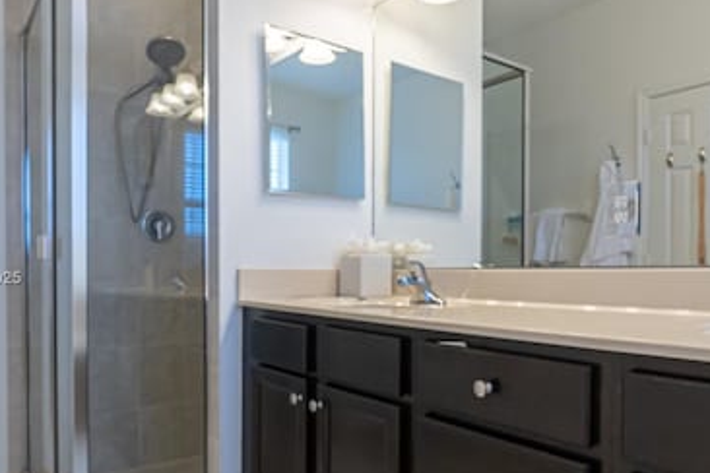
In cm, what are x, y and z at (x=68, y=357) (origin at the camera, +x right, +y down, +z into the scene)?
(-90, 39, 181)

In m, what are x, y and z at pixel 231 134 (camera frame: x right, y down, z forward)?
(-0.38, -0.32, 1.83)

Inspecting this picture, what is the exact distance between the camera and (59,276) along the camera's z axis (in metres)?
1.85

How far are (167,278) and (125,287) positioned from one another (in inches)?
5.5

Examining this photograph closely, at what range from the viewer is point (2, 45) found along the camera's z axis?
2528mm

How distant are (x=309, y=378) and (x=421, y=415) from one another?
429 millimetres

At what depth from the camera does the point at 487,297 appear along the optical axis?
5.65 ft

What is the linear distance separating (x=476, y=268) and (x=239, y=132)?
88 centimetres

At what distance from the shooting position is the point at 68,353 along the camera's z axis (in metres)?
1.81

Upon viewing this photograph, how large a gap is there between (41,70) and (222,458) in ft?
5.15

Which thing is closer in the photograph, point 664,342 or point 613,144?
point 664,342

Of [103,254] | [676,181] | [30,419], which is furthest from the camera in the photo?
[30,419]

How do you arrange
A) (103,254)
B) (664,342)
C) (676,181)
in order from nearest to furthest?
(664,342) → (676,181) → (103,254)

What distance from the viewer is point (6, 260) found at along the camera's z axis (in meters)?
2.47

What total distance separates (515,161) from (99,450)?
5.32 ft

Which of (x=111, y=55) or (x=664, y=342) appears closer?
(x=664, y=342)

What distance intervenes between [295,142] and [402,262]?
0.55 meters

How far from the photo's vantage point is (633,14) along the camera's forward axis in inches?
55.4

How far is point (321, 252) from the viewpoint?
1983 mm

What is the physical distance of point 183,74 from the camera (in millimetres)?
2011

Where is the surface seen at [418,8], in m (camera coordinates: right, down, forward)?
(0.23, -0.82, 2.08)

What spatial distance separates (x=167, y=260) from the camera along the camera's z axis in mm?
1995

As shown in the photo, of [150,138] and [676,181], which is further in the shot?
[150,138]
